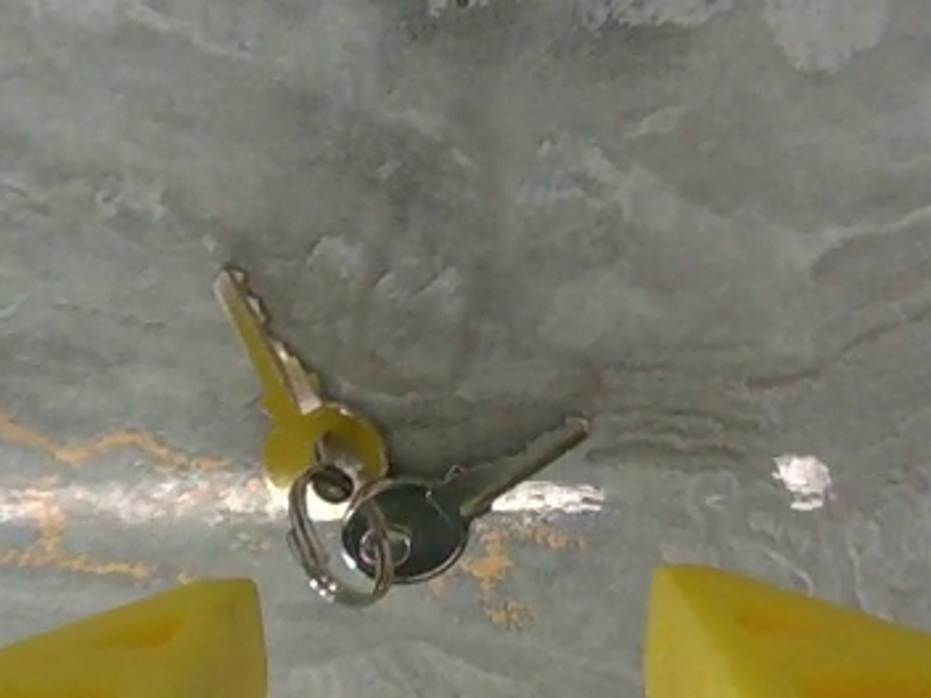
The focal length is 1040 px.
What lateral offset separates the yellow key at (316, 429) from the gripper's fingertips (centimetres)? left by 1.5 centimetres
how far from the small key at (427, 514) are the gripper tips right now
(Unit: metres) approximately 0.021 metres
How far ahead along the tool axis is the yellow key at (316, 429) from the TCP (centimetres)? approximately 2.4 centimetres
